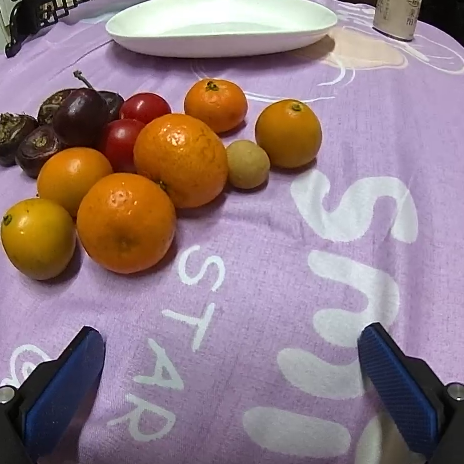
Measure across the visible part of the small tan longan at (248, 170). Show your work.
True span: about 2.5 cm
Edges: (247, 140), (250, 190)
Span in the image = sqrt((250 - 247)^2 + (190 - 140)^2) = 50 px
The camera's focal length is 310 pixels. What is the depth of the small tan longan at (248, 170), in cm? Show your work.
Distance from the camera = focal length * true span / span in the image = 310 * 2.5 / 50 = 15.5 cm
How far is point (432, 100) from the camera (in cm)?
21.4
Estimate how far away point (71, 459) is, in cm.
8.0
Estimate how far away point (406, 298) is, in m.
0.117
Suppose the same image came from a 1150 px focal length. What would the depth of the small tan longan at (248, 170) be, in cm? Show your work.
Distance from the camera = focal length * true span / span in the image = 1150 * 2.5 / 50 = 57.5 cm
